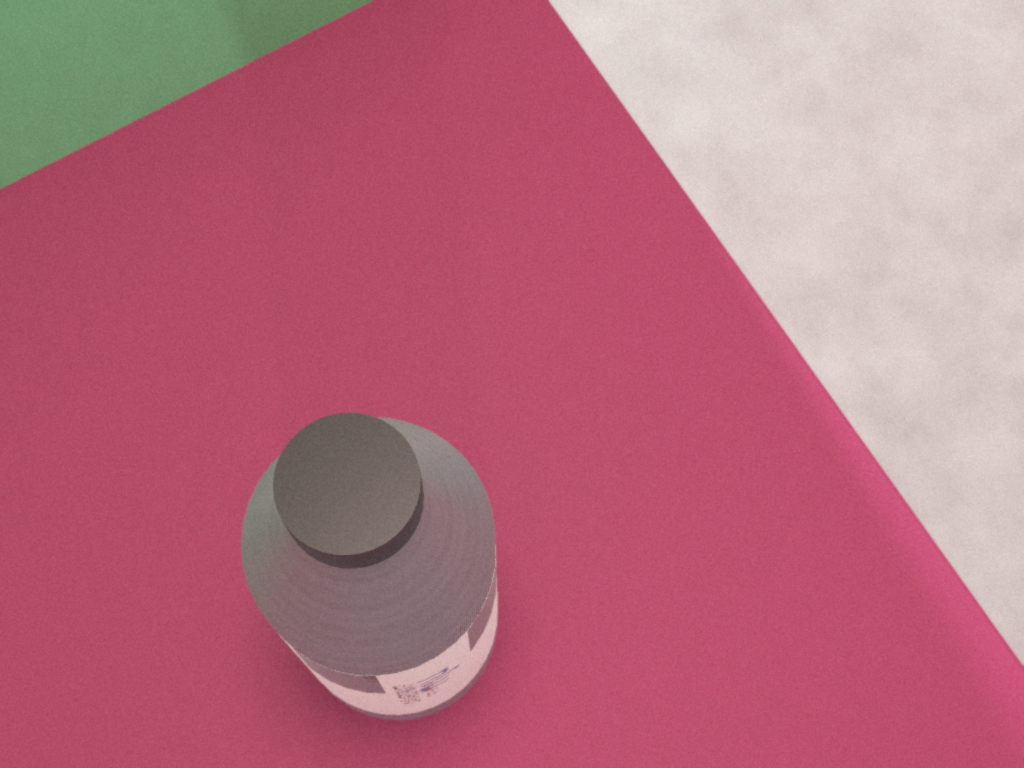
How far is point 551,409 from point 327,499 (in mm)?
184

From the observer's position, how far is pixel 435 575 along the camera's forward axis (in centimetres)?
32.1

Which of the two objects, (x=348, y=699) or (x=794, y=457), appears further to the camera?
(x=794, y=457)

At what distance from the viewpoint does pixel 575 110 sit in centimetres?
50.6

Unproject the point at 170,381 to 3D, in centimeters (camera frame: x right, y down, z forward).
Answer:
(-11.1, -0.1, 47.2)

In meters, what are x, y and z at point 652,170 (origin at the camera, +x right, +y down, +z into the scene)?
(0.048, -0.073, 0.498)

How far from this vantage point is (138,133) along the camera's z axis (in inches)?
19.77

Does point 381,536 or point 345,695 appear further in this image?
point 345,695

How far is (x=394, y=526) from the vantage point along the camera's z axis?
29.2 centimetres

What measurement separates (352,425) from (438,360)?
0.178 metres

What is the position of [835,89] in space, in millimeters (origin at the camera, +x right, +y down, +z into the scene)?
(267, -243, 1199)

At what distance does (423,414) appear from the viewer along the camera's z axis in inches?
18.47

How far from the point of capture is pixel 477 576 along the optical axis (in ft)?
1.096

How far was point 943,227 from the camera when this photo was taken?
1158 millimetres

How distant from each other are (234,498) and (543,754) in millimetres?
125

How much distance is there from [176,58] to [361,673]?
241 millimetres

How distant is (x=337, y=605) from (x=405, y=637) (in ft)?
0.063

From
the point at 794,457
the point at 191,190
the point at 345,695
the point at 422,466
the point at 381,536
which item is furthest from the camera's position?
the point at 191,190

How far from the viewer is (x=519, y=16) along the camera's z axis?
51.8 cm

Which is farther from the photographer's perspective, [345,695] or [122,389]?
[122,389]

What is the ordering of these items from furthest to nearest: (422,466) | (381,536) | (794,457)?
1. (794,457)
2. (422,466)
3. (381,536)

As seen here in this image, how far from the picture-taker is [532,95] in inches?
20.00

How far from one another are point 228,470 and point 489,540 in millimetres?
151
